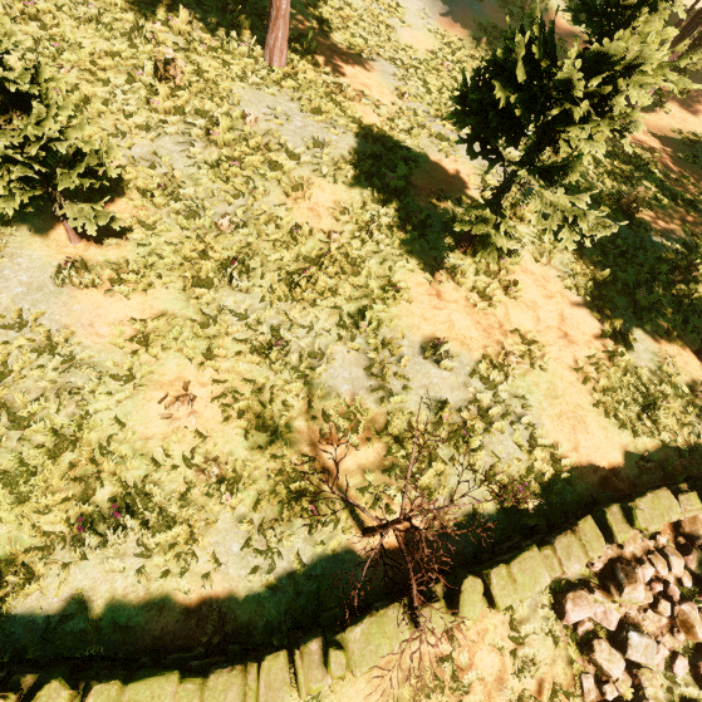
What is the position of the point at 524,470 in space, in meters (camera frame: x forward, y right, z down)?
(6.74, 2.92, 1.99)

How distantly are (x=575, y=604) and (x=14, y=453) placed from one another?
800 cm

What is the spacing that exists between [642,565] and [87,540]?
7.83 metres

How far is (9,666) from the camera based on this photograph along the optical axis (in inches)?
175

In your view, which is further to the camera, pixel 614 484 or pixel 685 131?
pixel 685 131

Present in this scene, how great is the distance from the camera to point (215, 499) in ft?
19.4

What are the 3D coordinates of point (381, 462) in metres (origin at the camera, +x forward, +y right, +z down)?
(6.58, 0.50, 1.79)

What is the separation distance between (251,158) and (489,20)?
643 inches

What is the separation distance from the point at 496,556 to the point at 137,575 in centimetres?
473

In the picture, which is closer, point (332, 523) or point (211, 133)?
point (332, 523)

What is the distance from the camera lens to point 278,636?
5344 millimetres

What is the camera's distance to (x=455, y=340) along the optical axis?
7.76 metres

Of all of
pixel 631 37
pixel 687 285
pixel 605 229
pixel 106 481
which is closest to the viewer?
pixel 631 37

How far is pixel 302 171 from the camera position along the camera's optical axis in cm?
897

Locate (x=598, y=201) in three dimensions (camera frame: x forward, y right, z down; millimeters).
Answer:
(11264, 7221, -4376)

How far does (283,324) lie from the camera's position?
23.9ft

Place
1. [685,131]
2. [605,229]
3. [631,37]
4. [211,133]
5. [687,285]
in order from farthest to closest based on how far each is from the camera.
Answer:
[685,131] > [687,285] > [211,133] > [605,229] > [631,37]

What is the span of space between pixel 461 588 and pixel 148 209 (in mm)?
8211

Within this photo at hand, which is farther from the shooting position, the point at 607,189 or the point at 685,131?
the point at 685,131

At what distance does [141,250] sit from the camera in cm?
736

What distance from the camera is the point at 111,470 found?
5.75m

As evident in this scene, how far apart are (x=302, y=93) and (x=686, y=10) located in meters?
25.4

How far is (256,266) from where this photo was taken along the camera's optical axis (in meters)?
7.80
